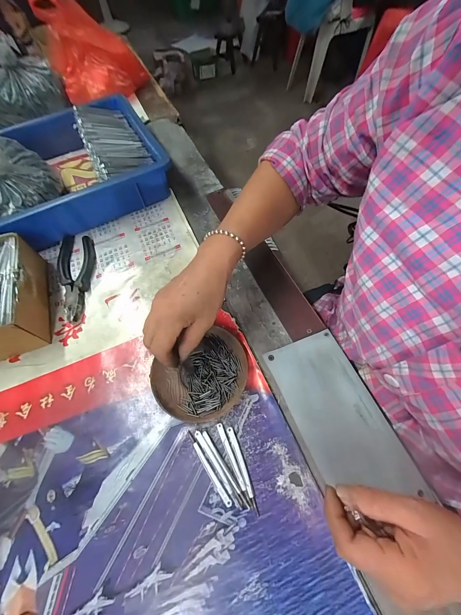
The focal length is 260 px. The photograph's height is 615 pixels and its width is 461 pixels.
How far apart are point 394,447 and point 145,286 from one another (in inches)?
14.82

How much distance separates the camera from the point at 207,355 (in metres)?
0.337

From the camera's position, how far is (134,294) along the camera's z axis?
0.395 m

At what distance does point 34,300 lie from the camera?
34.6 centimetres

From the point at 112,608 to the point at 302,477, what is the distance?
21.3 cm

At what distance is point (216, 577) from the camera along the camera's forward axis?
0.249 metres

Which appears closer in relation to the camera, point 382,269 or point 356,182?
point 382,269

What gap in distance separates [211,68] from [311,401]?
2697mm

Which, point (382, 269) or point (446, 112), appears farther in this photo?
point (382, 269)

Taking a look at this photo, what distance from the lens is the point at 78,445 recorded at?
0.995 ft

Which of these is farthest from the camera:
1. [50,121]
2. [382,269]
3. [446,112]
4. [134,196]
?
[50,121]

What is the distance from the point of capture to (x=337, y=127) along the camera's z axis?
26.5 centimetres

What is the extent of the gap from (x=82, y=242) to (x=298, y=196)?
0.359 m

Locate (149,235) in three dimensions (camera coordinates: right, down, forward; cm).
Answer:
(-14.2, -12.6, 44.6)

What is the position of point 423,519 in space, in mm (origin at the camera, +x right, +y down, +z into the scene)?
(149, 164, 206)

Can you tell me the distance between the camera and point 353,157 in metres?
0.264

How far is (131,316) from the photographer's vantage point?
0.378 metres

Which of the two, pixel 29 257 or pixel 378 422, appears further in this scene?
pixel 29 257

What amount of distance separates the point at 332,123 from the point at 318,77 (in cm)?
214.9

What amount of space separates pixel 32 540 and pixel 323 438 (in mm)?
321

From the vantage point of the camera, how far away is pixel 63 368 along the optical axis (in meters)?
0.345

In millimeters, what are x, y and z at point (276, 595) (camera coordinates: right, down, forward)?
(42, 262, 242)

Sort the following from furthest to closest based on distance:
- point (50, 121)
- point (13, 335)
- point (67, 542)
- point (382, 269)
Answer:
point (50, 121), point (13, 335), point (67, 542), point (382, 269)
